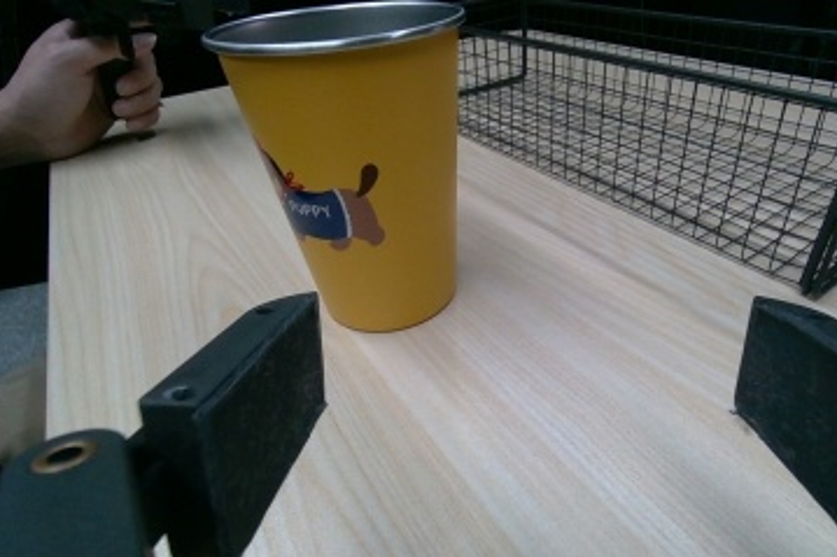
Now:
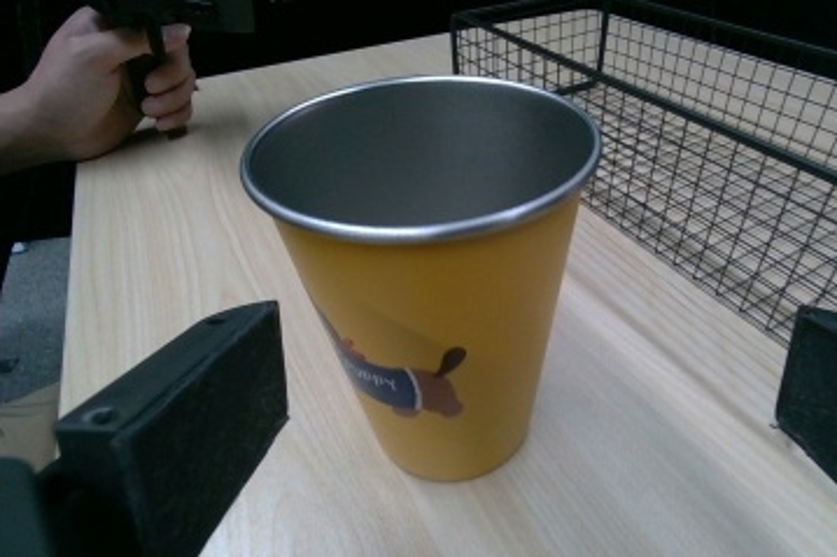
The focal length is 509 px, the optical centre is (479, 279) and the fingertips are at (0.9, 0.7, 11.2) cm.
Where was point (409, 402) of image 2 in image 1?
[341, 230]
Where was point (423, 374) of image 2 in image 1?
[348, 193]
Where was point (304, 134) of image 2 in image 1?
[251, 38]
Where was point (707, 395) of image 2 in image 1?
[603, 263]
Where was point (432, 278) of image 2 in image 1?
[341, 89]
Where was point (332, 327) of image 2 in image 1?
[275, 166]
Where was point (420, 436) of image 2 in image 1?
[356, 278]
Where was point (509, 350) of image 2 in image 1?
[414, 176]
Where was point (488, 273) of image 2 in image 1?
[383, 88]
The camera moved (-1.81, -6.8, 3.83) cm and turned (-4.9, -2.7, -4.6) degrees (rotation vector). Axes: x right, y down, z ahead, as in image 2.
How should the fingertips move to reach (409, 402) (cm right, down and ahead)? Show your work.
Match in image 1: (341, 230)
Lens distortion: small
Without the rotation = (341, 230) rotated by (4.9, 2.7, 4.6) degrees = (371, 176)
Parallax in y = 176 - 402 = -226 px
Pixels from centre = 176 - 279 = -103 px
Depth = (focal length · move down - pixels from centre · move ahead) / parallax = (509 · (-6.8) - (-103) · 3.83) / (-226) = (-3461.2 - (-394.49)) / (-226) = -3066.71 / (-226) = 13.6 cm
Right of the camera = (x - centre x) · depth / focal length = (409 - 479) · 13.6 / 509 = -1.9 cm
Down from the camera = (y - centre y) · depth / focal length = (402 - 279) · 13.6 / 509 = 3.3 cm
Offset = (right, down, depth) - fingertips = (-1.9, 3.3, 13.6) - (0.9, 0.7, 11.2) = (-2.8, 2.6, 2.4) cm
Between the fingers? no
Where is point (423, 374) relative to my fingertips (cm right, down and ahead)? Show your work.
Match in image 1: (348, 193)
Lens distortion: small
Without the rotation = (348, 193) rotated by (4.9, 2.7, 4.6) degrees = (380, 139)
Parallax in y = 139 - 374 = -235 px
Pixels from centre = 139 - 279 = -140 px
Depth = (focal length · move down - pixels from centre · move ahead) / parallax = (509 · (-6.8) - (-140) · 3.83) / (-235) = (-3461.2 - (-536.2)) / (-235) = -2925 / (-235) = 12.4 cm
Right of the camera = (x - centre x) · depth / focal length = (423 - 479) · 12.4 / 509 = -1.4 cm
Down from the camera = (y - centre y) · depth / focal length = (374 - 279) · 12.4 / 509 = 2.3 cm
Offset = (right, down, depth) - fingertips = (-1.4, 2.3, 12.4) - (0.9, 0.7, 11.2) = (-2.3, 1.6, 1.2) cm
Between the fingers? no
